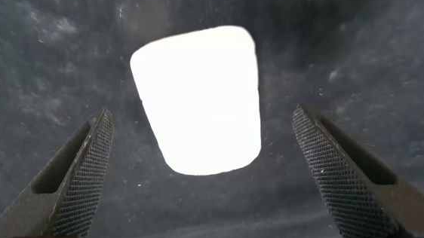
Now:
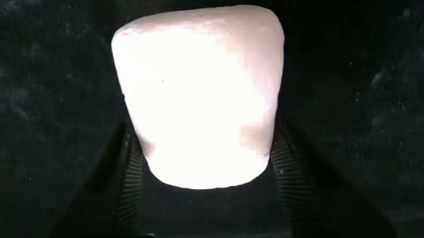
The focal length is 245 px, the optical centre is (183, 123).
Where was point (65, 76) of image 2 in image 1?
[91, 87]
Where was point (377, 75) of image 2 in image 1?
[332, 73]
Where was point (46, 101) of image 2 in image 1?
[75, 108]
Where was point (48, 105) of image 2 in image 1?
[76, 111]
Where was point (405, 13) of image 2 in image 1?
[342, 26]
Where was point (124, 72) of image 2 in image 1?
[140, 80]
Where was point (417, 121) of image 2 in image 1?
[371, 109]
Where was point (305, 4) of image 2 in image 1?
[269, 23]
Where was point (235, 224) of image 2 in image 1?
[234, 213]
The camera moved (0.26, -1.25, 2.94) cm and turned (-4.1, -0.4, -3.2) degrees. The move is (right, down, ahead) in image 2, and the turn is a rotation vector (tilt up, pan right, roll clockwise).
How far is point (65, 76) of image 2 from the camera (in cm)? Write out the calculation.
Same point in image 1: (91, 87)
Lens distortion: small
Without the rotation = (91, 87) rotated by (4.1, 0.4, 3.2) degrees = (94, 64)
Parallax in x = 94 - 65 = 29 px
Pixels from centre = 94 - 183 = -89 px
Depth = (focal length * move right - pixels from centre * move ahead) / parallax = (245 * 0.26 - (-89) * 2.94) / 29 = (63.7 - (-261.66)) / 29 = 325.36 / 29 = 11.2 cm
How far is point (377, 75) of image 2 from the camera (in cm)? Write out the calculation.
Same point in image 1: (332, 73)
Lens distortion: small
Without the rotation = (332, 73) rotated by (4.1, 0.4, 3.2) degrees = (340, 63)
Parallax in x = 340 - 377 = -37 px
Pixels from centre = 340 - 183 = 157 px
Depth = (focal length * move right - pixels from centre * move ahead) / parallax = (245 * 0.26 - 157 * 2.94) / (-37) = (63.7 - 461.58) / (-37) = -397.88 / (-37) = 10.8 cm
